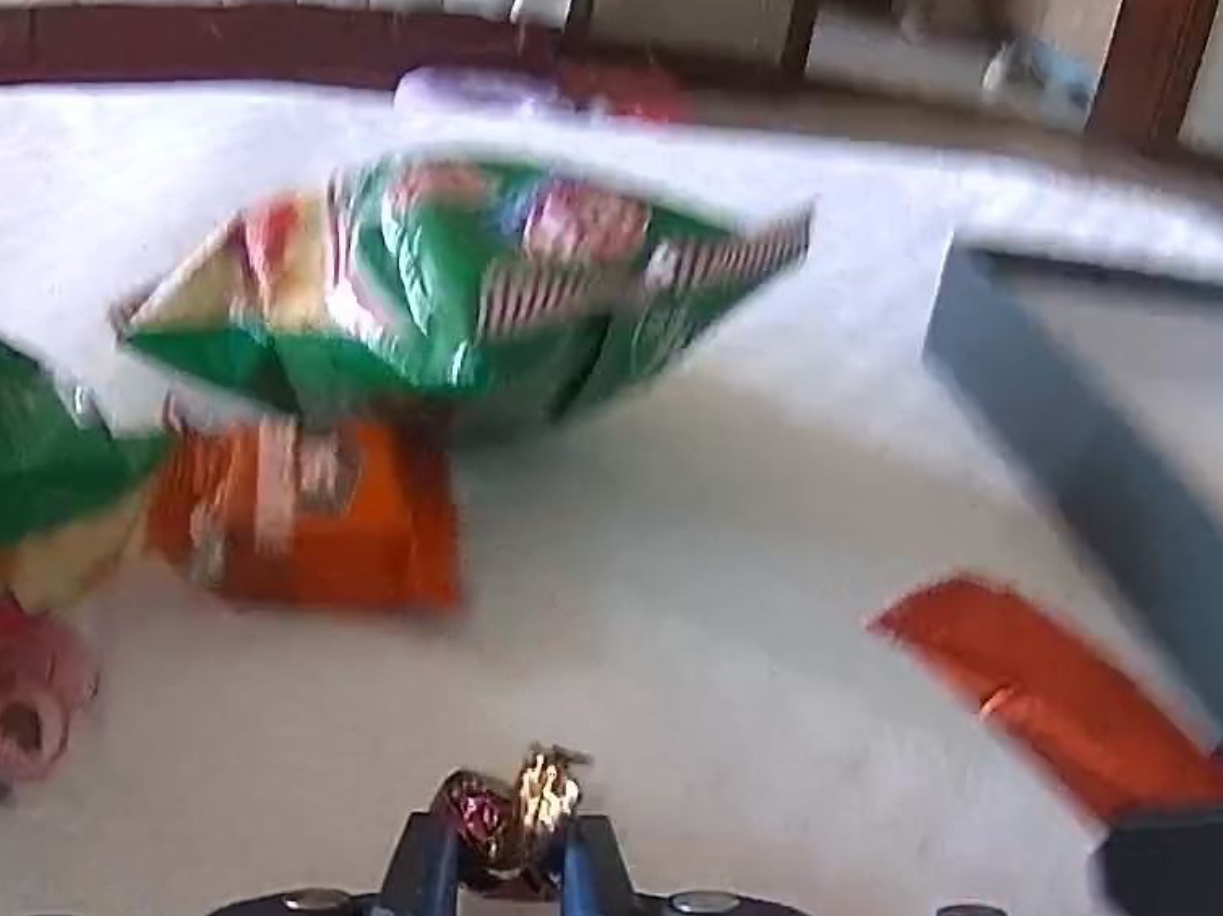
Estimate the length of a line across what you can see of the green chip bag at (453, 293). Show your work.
Physical size: about 13.6 cm
Opposite edges: (168, 280), (732, 307)
Size in pixels = sqrt((732 - 168)^2 + (307 - 280)^2) = 565 px
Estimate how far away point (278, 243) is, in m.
0.273
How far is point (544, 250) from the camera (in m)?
0.250
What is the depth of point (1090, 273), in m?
0.366
